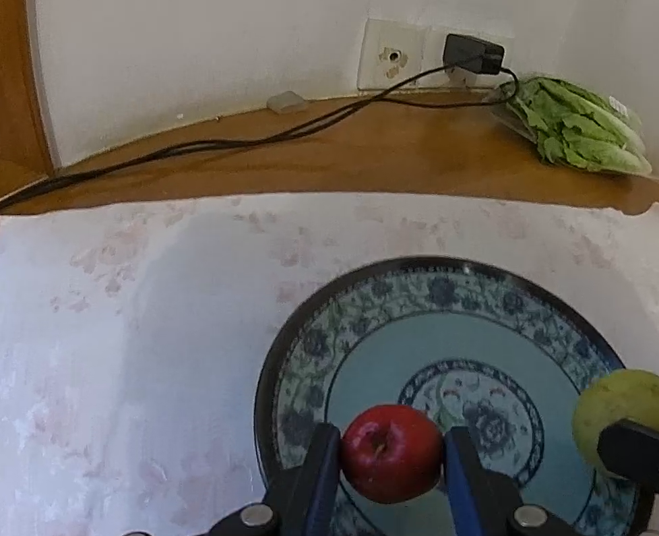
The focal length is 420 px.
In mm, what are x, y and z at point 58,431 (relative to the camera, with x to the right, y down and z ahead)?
(-121, 63, 141)

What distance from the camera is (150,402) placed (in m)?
0.158

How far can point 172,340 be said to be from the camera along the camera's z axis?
18.3 centimetres

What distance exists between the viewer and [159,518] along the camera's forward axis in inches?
4.80

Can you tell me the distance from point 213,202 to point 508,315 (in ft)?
0.661

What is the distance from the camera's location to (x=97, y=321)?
0.615 ft

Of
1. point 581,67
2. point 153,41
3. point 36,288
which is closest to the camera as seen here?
point 36,288

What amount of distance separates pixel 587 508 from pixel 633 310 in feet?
0.523

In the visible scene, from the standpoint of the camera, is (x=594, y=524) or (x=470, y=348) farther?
(x=470, y=348)

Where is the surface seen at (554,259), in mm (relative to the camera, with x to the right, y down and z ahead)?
(153, -10, 255)

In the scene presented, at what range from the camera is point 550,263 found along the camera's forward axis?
251mm

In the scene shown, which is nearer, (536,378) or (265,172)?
(536,378)

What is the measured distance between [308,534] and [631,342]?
0.232 meters

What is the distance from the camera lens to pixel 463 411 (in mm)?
160

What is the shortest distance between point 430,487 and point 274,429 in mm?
59

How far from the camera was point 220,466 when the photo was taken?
0.460ft

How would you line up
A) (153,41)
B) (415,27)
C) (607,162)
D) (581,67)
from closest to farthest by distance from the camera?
(153,41) < (607,162) < (415,27) < (581,67)

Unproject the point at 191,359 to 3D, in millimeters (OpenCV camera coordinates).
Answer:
(-63, 39, 176)

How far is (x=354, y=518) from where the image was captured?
123 mm

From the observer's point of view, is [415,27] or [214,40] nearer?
[214,40]

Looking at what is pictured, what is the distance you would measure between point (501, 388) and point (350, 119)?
31.5 centimetres

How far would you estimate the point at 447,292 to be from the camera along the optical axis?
20.5 cm

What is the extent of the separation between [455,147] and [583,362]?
262mm
